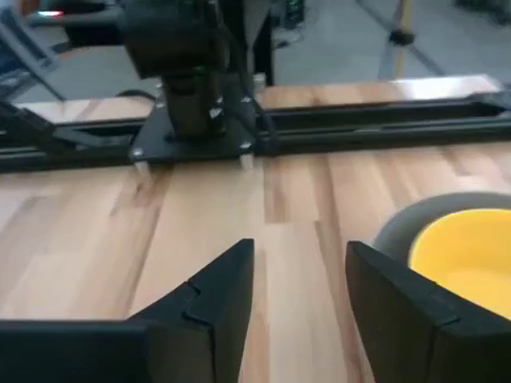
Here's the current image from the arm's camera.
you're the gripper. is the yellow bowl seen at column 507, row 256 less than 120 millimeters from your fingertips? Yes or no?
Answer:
No.
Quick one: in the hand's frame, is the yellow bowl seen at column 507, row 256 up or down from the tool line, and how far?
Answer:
49 millimeters down.
